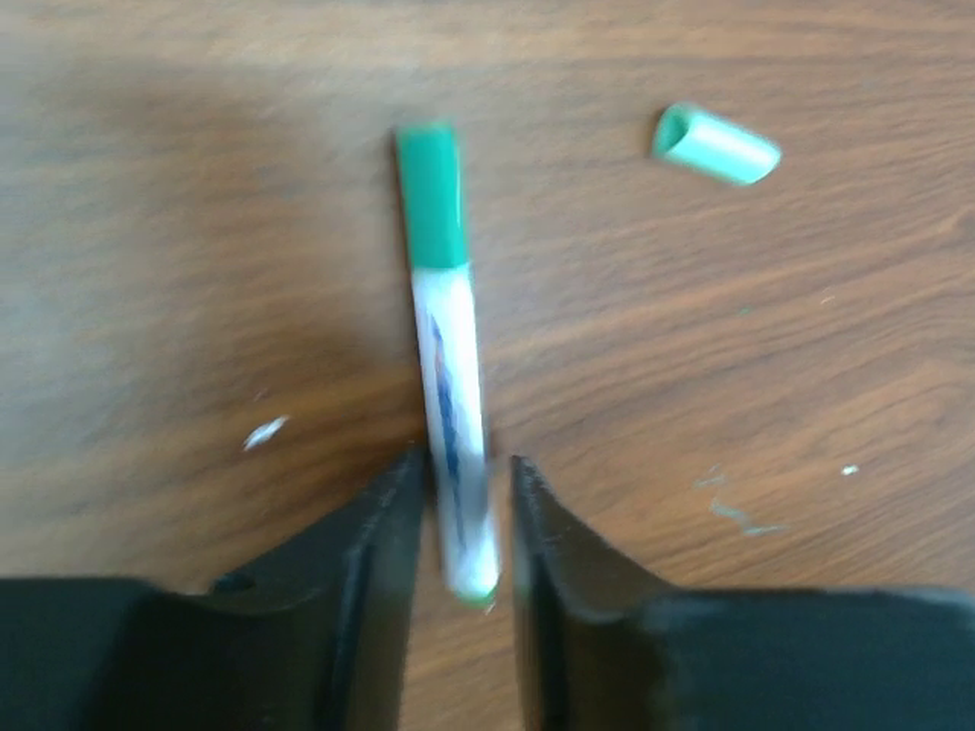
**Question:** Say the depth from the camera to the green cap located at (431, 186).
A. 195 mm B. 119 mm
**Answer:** B

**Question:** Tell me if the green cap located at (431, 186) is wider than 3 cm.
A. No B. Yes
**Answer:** A

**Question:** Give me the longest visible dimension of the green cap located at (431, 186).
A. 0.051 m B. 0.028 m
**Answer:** B

